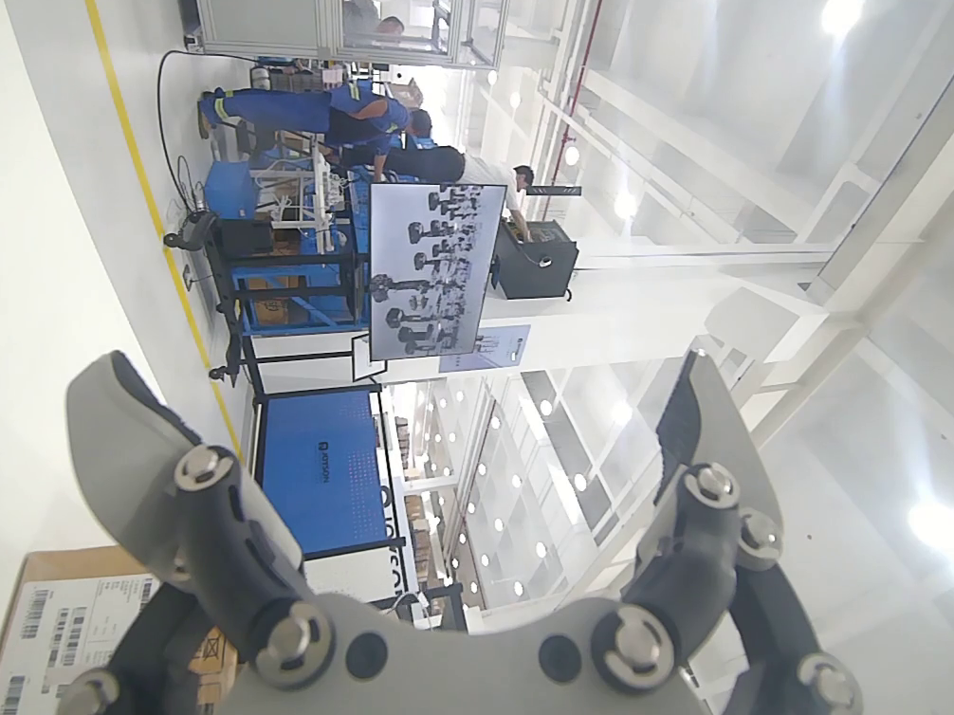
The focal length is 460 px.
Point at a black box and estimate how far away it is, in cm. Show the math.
Pixel: (537, 266)
Endpoints: (535, 222), (537, 297)
Apparent size = √((537 − 535)² + (297 − 222)²) = 75 px
Physical size ≈ 70.4 cm
Depth = focal length × physical size ÷ apparent size = 460 × 70.4 ÷ 75 = 431.8 cm
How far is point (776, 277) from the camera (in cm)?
528.6
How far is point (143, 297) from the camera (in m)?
1.993
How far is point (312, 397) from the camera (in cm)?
418.5
